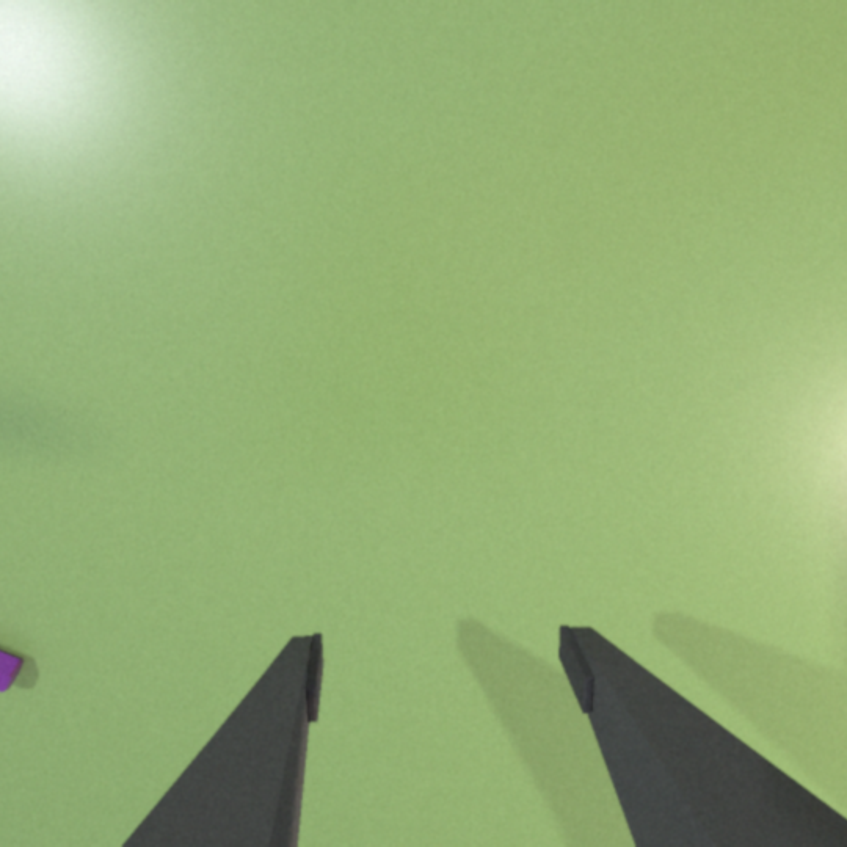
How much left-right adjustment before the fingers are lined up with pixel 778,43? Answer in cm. right by 7.8
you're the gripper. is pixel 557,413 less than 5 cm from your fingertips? no
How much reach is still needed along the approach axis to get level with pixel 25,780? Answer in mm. 55
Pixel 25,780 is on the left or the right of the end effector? left
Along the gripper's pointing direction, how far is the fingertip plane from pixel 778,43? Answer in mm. 63
